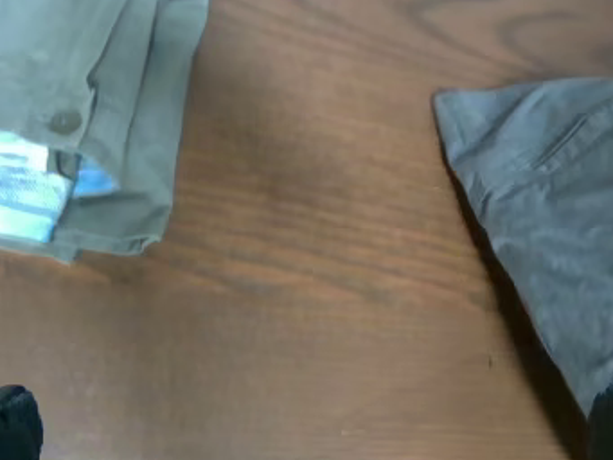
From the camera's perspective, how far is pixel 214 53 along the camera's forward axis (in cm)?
41.9

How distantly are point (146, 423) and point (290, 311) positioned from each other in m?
0.107

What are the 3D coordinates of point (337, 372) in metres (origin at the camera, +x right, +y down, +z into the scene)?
(0.020, 0.091, 0.375)

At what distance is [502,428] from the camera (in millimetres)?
394

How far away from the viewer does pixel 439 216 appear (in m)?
0.430

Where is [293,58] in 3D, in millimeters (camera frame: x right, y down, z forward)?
(-9, -130, 436)

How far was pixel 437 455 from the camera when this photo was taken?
0.377 m

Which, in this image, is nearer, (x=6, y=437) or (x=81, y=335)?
(x=6, y=437)

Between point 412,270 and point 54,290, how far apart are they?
0.231 m

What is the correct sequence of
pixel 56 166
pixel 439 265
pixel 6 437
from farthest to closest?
pixel 439 265, pixel 56 166, pixel 6 437

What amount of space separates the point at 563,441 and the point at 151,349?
0.934ft

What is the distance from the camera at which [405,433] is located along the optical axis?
0.376m

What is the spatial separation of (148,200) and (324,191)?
0.120 meters

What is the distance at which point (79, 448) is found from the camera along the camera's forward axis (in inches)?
12.77

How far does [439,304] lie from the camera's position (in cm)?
40.9

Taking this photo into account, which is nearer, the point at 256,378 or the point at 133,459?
the point at 133,459

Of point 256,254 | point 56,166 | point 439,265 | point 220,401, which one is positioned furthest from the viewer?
point 439,265

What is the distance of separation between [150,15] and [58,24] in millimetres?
54

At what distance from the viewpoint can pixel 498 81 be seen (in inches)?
19.06

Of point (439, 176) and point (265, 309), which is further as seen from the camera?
point (439, 176)

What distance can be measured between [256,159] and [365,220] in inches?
3.46

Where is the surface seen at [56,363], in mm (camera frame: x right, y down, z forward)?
(-140, 75, 333)

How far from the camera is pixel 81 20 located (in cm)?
34.8
